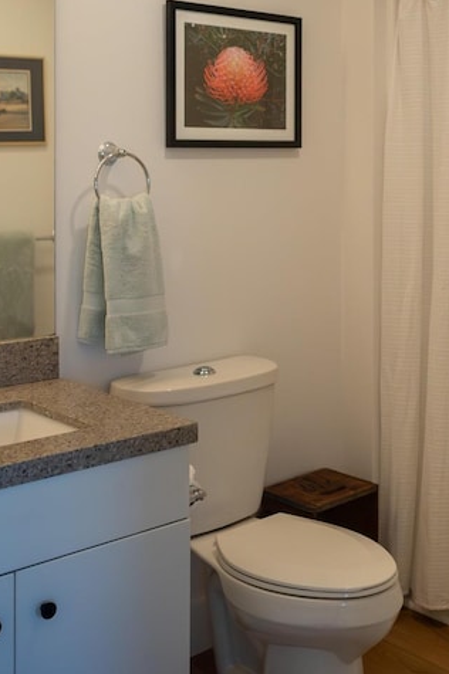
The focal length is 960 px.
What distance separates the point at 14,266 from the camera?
2.28 meters

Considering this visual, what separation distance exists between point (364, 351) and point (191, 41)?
1.12 meters

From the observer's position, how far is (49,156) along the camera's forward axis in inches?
90.8

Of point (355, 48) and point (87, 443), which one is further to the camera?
point (355, 48)

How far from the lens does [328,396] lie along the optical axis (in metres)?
3.10

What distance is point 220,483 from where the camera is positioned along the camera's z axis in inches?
99.2

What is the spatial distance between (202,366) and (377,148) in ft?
2.99

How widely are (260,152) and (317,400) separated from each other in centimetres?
82

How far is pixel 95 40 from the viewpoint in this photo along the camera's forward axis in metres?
2.37

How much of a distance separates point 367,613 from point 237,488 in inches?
22.2

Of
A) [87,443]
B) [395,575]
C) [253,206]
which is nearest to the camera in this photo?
[87,443]

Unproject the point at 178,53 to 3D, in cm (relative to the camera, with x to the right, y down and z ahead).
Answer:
(-12, -76, 253)

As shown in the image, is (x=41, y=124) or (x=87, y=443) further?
(x=41, y=124)

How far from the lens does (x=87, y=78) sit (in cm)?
237

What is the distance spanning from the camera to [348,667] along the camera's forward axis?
87.4 inches

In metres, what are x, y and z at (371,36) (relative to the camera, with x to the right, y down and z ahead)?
(0.45, -0.93, 2.87)

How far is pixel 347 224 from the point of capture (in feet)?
10.1

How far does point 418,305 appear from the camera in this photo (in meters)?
2.86

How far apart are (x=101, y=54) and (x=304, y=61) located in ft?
2.47

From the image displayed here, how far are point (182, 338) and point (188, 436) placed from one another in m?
0.74

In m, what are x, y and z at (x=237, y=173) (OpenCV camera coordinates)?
(0.04, -0.47, 2.74)

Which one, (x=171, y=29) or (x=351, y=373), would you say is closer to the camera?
(x=171, y=29)

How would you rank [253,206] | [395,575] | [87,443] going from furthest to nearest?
1. [253,206]
2. [395,575]
3. [87,443]
